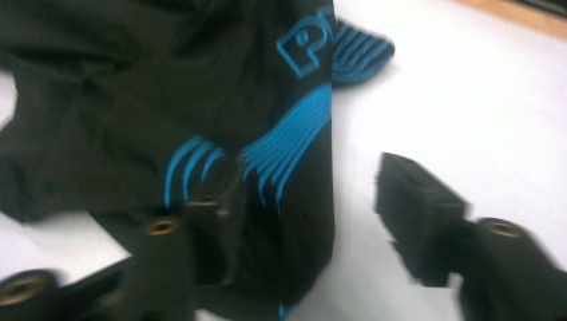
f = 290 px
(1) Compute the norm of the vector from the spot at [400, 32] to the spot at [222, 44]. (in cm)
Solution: 17.1 centimeters
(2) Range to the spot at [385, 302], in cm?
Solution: 14.2 centimeters
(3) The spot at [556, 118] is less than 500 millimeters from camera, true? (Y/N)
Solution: Y
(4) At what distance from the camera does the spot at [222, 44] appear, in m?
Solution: 0.238 meters
